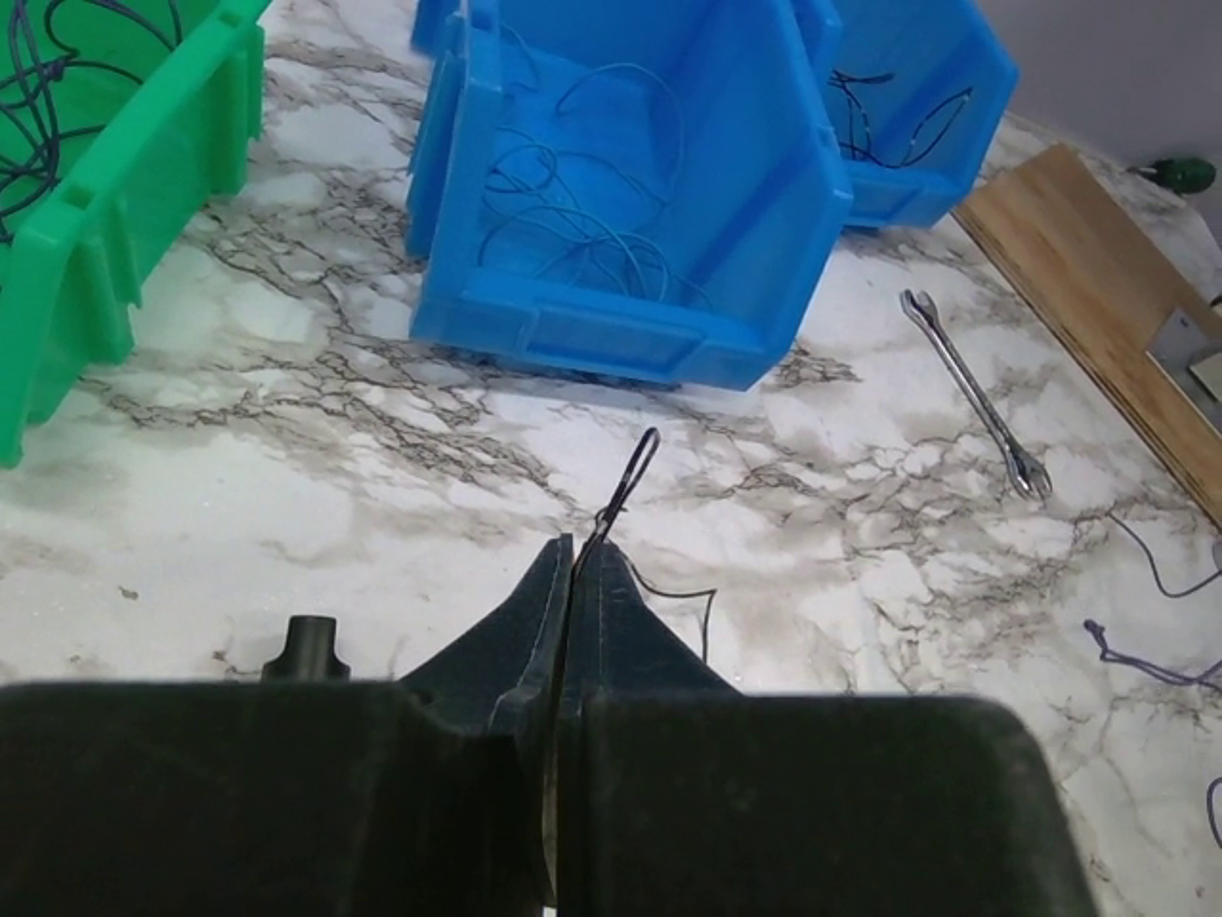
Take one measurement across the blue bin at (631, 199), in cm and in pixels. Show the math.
Real size ~ 17.0 cm
Edge pixels: (409, 194), (850, 194)
Size in pixels = 850 - 409 = 441 px
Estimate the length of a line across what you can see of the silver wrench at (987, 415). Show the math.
Real size ~ 15.1 cm
Edge pixels: (905, 291), (1043, 498)
Size in pixels = sqrt((1043 - 905)**2 + (498 - 291)**2) = 249 px
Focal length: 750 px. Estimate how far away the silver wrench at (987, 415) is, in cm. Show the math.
Depth = focal length * real size / size in pixels = 750 * 15.1 / 249 = 45.5 cm
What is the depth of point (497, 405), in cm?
31.2
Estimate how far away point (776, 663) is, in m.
0.316
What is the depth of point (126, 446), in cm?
24.5
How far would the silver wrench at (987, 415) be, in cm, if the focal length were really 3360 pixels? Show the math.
Depth = focal length * real size / size in pixels = 3360 * 15.1 / 249 = 203.8 cm
